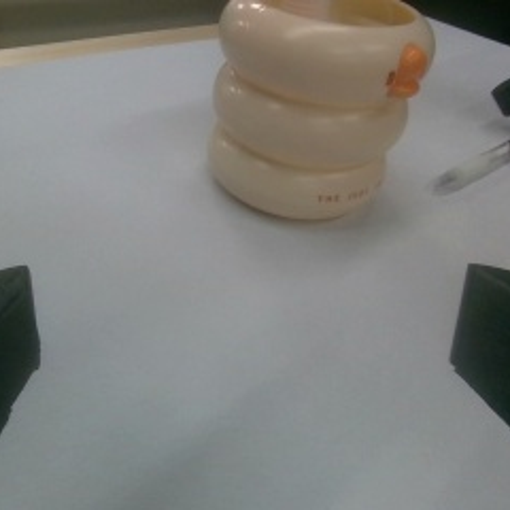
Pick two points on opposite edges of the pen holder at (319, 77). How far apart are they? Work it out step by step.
True span ~ 9.4 cm
Edge pixels: (215, 98), (405, 114)
Apparent span = sqrt((405 - 215)**2 + (114 - 98)**2) = 191 px
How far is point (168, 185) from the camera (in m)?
0.267
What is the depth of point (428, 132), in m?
0.349
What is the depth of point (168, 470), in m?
0.150
